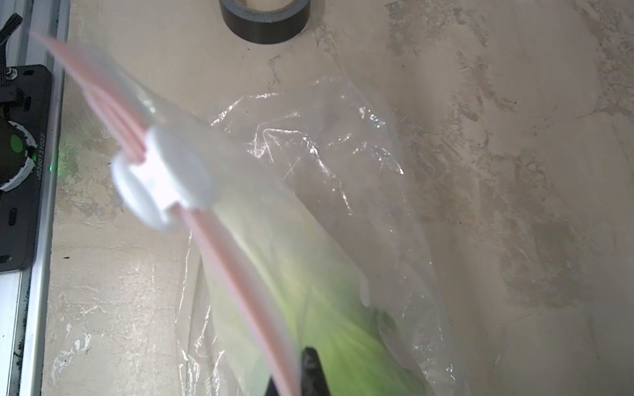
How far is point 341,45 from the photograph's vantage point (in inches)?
15.35

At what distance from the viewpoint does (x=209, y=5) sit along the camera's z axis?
38.9cm

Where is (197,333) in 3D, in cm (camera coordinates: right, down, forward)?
(-10.3, 10.7, 29.0)

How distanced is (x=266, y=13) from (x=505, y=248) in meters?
0.328

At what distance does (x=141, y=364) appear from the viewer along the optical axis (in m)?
0.279

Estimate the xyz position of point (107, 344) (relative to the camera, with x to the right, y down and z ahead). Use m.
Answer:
(-0.177, 0.114, 0.281)

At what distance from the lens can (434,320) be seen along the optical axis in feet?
1.033

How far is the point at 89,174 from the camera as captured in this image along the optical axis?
0.319 metres

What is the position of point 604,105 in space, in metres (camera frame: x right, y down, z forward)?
(0.323, -0.099, 0.403)

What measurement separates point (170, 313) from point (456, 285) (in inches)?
10.13

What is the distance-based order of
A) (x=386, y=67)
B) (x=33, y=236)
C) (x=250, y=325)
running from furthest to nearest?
(x=386, y=67), (x=33, y=236), (x=250, y=325)

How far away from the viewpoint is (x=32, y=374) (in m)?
0.270

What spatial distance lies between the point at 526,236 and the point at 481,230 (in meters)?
0.044

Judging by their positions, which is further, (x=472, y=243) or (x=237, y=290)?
(x=472, y=243)

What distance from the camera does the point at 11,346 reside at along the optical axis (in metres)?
0.274

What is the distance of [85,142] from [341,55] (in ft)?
0.935

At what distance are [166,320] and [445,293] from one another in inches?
9.83

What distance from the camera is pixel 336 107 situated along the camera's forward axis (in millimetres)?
366

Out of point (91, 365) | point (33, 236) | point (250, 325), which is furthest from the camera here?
point (33, 236)

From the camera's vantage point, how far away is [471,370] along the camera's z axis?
0.307 m

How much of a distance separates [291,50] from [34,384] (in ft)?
1.237

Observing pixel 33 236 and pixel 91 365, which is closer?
pixel 91 365
